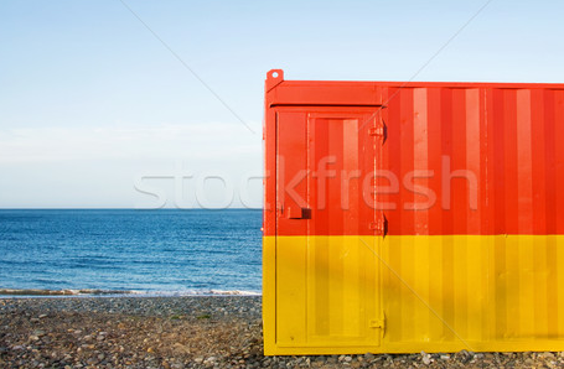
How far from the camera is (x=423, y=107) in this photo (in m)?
6.25

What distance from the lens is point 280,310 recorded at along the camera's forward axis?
6.14m

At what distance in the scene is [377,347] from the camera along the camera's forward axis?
611cm

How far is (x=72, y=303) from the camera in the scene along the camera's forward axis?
33.6 feet

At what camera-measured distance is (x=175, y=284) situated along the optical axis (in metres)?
20.4

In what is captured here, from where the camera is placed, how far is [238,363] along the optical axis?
238 inches

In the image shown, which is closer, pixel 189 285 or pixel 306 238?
pixel 306 238

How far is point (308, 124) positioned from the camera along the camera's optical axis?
6.23 metres

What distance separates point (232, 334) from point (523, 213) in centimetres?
406

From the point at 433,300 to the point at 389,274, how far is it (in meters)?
0.58

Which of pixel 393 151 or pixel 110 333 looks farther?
pixel 110 333

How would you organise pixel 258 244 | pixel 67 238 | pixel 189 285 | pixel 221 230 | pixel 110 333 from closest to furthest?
pixel 110 333 < pixel 189 285 < pixel 258 244 < pixel 67 238 < pixel 221 230

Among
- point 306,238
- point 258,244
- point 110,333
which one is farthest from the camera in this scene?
point 258,244

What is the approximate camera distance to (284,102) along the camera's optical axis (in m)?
6.22

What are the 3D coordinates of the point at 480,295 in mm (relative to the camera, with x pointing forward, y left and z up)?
(6159, -2260, -1264)

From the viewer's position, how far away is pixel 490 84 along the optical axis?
20.6ft

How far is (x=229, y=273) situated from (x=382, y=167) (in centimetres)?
1817

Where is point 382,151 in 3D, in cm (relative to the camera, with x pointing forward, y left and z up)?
(620, -114, 37)

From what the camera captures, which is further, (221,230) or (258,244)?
(221,230)

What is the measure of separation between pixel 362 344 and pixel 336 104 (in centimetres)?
273

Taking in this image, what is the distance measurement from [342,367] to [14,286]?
1673 centimetres

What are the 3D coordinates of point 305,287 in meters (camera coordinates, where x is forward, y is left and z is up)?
(6.13, -0.27, -1.16)

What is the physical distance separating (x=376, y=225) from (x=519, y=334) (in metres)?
2.08
